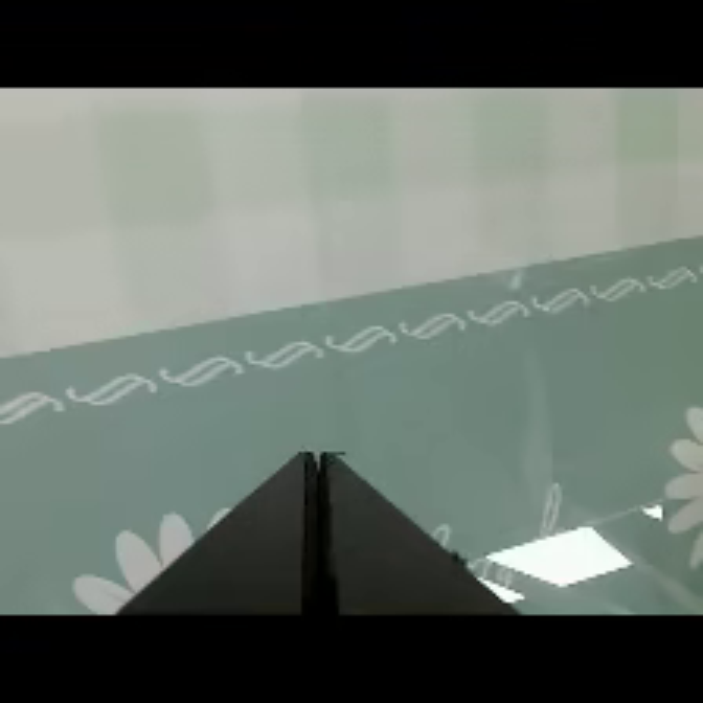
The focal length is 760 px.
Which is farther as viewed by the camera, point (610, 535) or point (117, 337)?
point (610, 535)

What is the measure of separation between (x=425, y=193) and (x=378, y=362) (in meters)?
0.074

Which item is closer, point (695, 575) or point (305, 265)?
point (305, 265)

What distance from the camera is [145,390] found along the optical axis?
284mm

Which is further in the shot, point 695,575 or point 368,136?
point 695,575

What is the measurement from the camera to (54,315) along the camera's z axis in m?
0.268

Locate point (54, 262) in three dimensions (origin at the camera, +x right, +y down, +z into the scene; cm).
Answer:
(-9.6, -3.6, 26.5)

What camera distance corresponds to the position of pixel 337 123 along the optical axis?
297 mm

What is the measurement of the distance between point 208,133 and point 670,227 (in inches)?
9.07

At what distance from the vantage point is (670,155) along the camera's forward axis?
14.24 inches

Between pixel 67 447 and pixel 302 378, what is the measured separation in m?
0.094

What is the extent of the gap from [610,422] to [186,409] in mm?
211

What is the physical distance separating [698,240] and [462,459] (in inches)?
6.53

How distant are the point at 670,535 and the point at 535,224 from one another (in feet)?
0.610

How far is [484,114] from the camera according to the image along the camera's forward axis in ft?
1.054

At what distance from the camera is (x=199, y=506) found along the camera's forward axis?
0.980 feet

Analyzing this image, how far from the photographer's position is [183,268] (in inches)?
11.13

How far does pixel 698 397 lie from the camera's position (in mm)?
392

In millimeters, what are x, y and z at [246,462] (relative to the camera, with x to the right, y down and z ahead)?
(-33, 40, 304)

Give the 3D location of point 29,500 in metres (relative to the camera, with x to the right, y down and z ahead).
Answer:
(-0.108, 0.050, 0.274)

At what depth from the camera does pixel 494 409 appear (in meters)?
0.346
